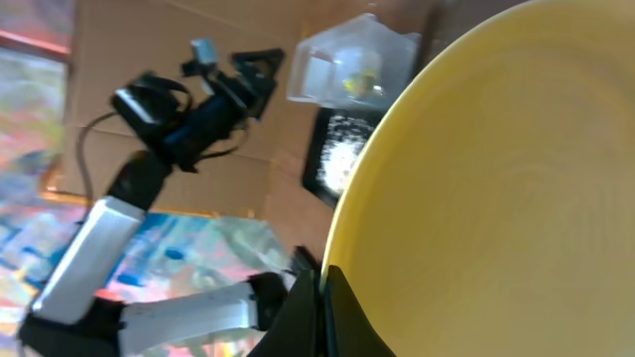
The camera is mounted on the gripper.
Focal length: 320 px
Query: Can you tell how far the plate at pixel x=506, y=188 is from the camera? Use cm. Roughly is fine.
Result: 13
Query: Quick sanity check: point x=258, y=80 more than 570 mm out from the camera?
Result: No.
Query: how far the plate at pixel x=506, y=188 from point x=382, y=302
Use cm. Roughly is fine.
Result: 7
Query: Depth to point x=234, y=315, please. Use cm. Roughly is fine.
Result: 51
